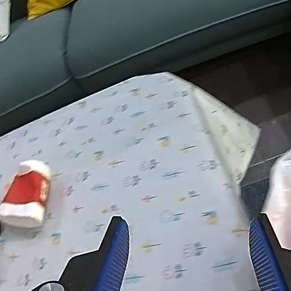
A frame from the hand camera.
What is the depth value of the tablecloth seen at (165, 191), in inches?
15.7 in or so.
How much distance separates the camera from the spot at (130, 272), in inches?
13.6 in.
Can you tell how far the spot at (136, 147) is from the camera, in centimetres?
46.7 cm or so.
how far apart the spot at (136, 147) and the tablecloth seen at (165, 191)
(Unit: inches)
roughly 3.6 in
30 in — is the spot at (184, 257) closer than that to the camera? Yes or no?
yes
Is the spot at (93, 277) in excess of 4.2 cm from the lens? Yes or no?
yes
